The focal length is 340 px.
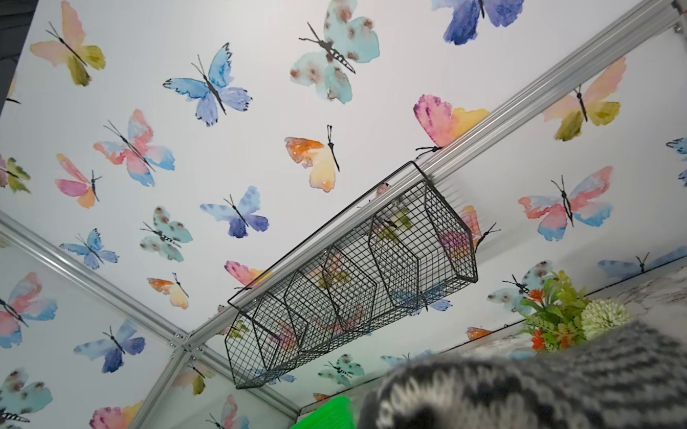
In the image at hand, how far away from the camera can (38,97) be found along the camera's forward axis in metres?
0.655

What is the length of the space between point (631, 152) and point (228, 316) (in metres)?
0.874

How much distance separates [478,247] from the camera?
638mm

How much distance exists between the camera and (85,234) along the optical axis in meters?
0.849

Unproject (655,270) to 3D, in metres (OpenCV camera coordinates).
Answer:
(0.557, 0.094, 0.552)

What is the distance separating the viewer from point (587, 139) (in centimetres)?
47.9

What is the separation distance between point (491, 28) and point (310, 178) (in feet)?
1.198

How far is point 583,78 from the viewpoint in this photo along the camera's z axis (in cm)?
42.1

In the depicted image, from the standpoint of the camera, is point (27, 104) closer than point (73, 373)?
Yes

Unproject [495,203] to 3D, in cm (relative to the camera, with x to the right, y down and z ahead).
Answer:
(27.0, -1.7, 57.7)

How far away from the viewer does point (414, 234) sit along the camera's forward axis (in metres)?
0.646

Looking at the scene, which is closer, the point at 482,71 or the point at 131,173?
the point at 482,71

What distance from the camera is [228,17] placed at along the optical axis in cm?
51.0

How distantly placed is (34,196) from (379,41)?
31.22 inches

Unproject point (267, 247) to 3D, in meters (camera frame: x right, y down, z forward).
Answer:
(-0.157, 0.066, 0.760)

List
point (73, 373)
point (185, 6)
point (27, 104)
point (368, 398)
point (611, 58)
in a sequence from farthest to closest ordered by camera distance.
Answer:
point (73, 373) → point (27, 104) → point (185, 6) → point (611, 58) → point (368, 398)

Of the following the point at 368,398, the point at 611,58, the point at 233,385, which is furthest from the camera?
the point at 233,385

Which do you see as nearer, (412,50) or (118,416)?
(412,50)

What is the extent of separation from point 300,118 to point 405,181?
0.199m

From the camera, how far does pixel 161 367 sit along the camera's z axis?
955mm

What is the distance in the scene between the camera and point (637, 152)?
469 millimetres

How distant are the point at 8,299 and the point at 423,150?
3.072ft

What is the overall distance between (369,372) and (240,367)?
1.281 feet
